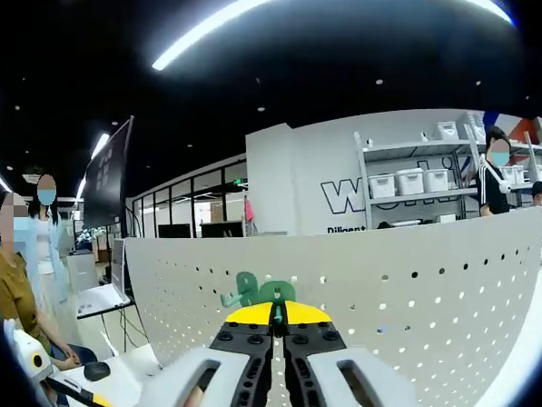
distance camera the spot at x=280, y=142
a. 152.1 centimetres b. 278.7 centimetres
b
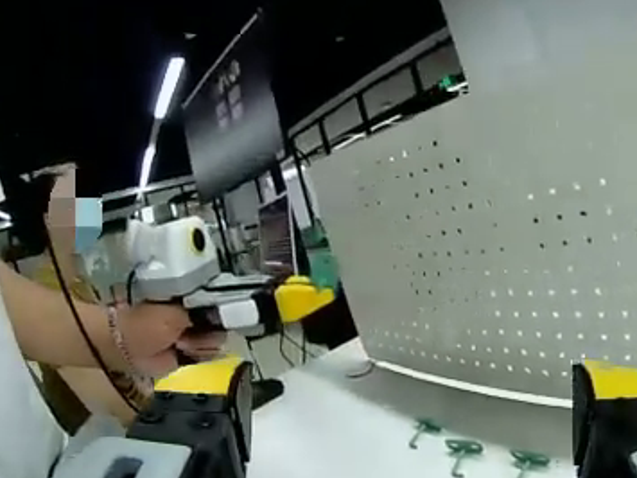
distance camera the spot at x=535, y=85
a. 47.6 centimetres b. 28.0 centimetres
b
